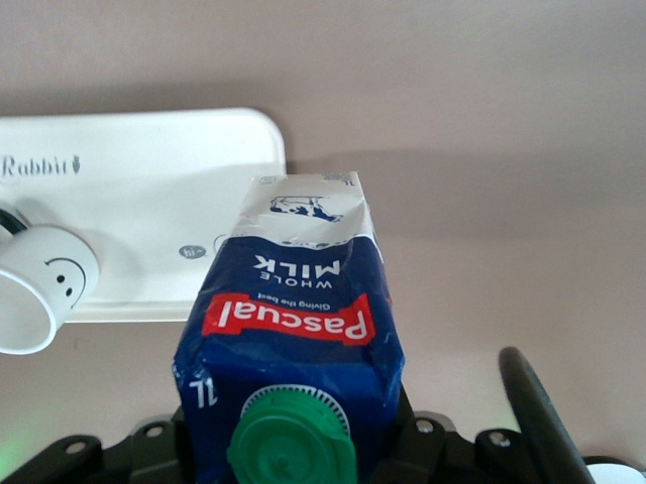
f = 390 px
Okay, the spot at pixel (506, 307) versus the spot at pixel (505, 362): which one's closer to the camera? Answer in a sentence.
For the spot at pixel (506, 307) versus the spot at pixel (505, 362), closer to the camera is the spot at pixel (505, 362).

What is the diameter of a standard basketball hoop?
About 46 cm (18 inches)

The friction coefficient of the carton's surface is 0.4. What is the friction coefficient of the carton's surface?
The carton's surface has a friction coefficient of 0.4.

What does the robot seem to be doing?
Gripping or picking up a milk carton

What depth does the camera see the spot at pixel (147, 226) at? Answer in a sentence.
The spot at pixel (147, 226) appears at a camera distance of 386 mm.

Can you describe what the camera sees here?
A blue and white Pascual whole milk carton appears upside down in the view, in front of black gripper parts. To the left, a white cup with a smiley face is by a white tray with "Rabbit" printed on it. They are all on a plain, pale surface.

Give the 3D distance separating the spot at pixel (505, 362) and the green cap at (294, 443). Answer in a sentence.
The actual distance between the spot at pixel (505, 362) and the green cap at (294, 443) is close to 71 mm.

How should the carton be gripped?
Gently by its sides, without crushing it

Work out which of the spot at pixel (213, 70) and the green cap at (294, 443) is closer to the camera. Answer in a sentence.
Between the spot at pixel (213, 70) and the green cap at (294, 443), the one that comes first in depth is the green cap at (294, 443).

